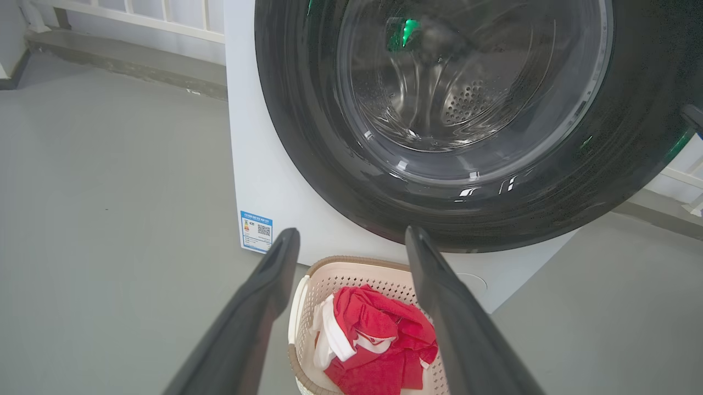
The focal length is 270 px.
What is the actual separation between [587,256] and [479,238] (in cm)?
95.0

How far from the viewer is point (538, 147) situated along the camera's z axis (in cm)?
38.5

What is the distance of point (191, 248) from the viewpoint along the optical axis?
58.2 cm

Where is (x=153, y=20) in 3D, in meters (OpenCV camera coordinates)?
(-0.823, -0.788, 1.051)

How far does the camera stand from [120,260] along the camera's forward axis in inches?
20.42

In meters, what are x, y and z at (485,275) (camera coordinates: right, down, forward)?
(0.270, 0.134, 0.531)

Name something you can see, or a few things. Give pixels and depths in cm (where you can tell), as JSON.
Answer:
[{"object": "clothes", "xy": [379, 334], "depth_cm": 45.8}, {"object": "door", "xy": [307, 136]}, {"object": "basket", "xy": [313, 285]}]

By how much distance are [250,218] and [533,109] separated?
52.4 centimetres

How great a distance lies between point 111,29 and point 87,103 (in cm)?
63.6

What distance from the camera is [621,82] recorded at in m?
0.299

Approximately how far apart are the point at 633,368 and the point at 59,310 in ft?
4.384

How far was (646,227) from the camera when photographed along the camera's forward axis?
1.281m

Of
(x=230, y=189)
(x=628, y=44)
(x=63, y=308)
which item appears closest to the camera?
(x=628, y=44)

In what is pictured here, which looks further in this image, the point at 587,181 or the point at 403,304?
the point at 403,304

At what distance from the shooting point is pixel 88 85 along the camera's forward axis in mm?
907

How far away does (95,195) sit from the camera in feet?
1.991

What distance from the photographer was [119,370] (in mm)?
396

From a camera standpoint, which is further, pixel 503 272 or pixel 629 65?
pixel 503 272
